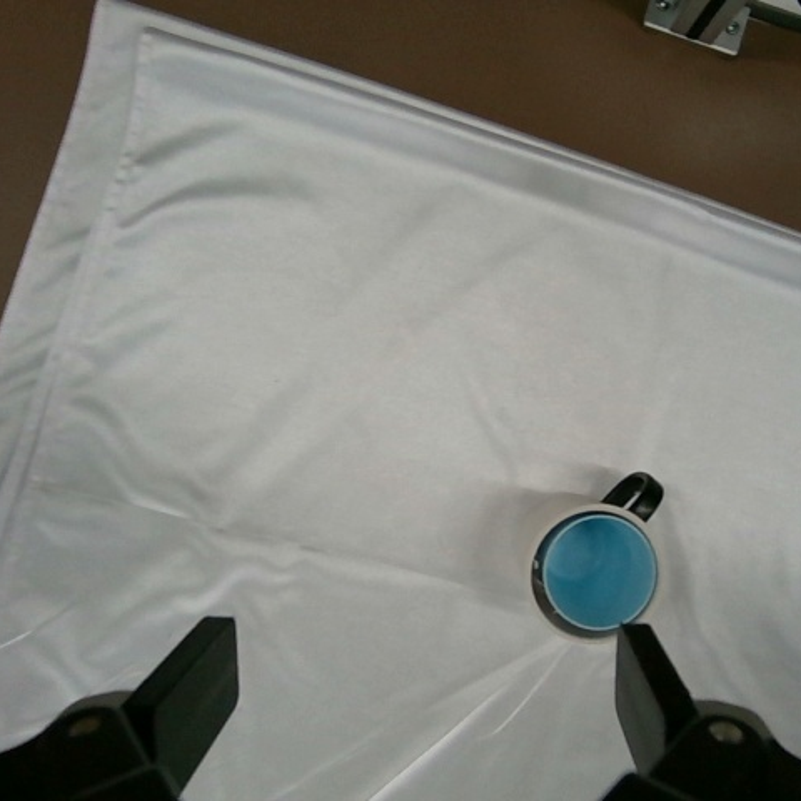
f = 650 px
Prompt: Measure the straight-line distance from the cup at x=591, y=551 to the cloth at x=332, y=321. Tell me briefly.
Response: Straight-line distance, the cup at x=591, y=551 to the cloth at x=332, y=321: 258 millimeters.

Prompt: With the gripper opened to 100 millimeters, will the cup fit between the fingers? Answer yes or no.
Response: yes

